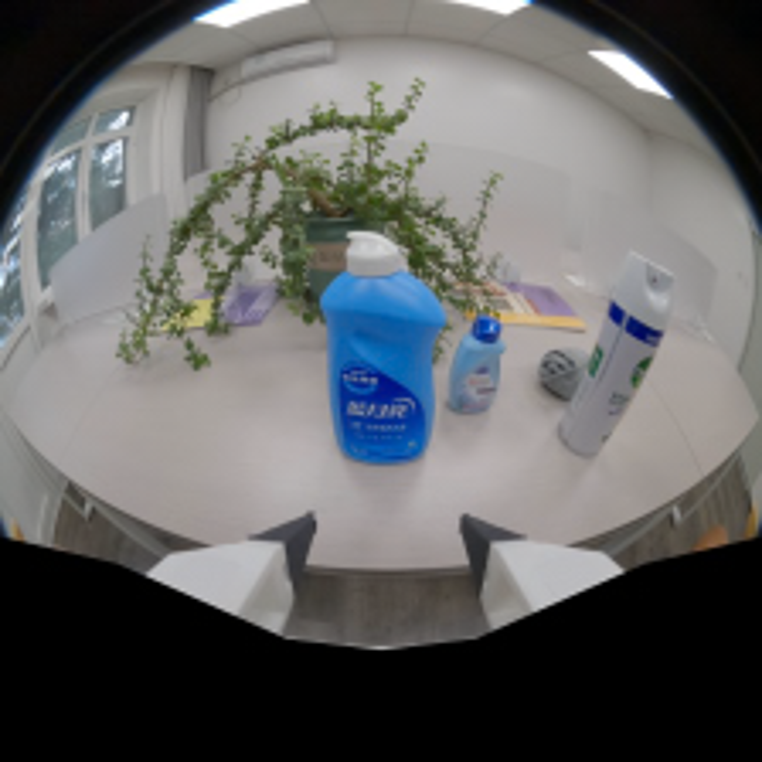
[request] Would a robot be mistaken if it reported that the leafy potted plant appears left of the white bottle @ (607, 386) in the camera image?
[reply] no
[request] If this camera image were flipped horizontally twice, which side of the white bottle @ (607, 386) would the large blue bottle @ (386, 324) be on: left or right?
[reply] left
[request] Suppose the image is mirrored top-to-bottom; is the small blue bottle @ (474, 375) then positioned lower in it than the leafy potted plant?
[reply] no
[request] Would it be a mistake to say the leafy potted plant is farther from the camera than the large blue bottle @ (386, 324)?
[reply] no
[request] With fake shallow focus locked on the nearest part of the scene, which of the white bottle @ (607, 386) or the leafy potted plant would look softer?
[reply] the leafy potted plant
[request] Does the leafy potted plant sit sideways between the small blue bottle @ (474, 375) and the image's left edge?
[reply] yes
